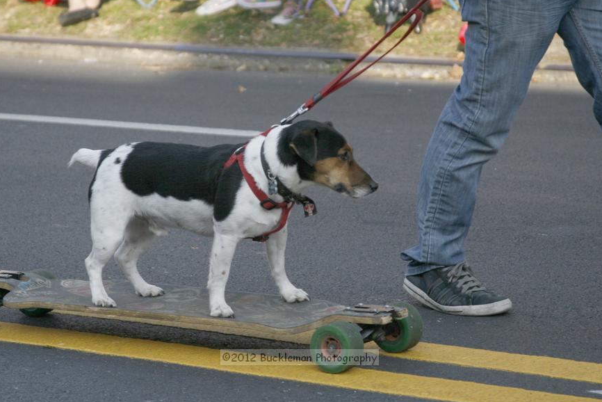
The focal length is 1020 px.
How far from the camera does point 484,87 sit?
397 cm

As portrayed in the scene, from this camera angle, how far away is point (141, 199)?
3.89 metres

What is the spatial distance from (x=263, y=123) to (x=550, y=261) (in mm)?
3893

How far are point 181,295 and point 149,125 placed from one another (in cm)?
442

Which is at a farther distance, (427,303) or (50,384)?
(427,303)

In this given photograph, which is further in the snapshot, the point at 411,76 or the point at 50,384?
the point at 411,76

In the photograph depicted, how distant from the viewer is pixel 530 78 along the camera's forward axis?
13.3 ft

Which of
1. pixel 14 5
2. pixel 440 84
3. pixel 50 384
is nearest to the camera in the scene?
pixel 50 384

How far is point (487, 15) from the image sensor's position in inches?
154

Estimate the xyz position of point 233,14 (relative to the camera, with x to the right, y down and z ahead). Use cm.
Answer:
(-89, -246, 1339)

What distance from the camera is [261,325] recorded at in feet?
11.7

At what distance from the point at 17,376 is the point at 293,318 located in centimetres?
99

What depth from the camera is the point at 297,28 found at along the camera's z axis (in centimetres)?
1271

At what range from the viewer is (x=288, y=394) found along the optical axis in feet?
10.9

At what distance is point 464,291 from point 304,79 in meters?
6.91

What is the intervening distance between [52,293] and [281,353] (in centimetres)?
95

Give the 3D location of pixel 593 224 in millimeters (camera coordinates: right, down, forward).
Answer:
(1599, 131, 5564)

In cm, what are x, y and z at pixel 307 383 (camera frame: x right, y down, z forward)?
(2, 61, 339)

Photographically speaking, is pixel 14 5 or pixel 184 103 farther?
pixel 14 5

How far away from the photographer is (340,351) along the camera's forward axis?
343 cm

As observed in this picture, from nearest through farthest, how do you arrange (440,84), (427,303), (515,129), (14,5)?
1. (427,303)
2. (515,129)
3. (440,84)
4. (14,5)

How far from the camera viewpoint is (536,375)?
11.4 feet

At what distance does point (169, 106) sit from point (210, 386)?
6.05 metres
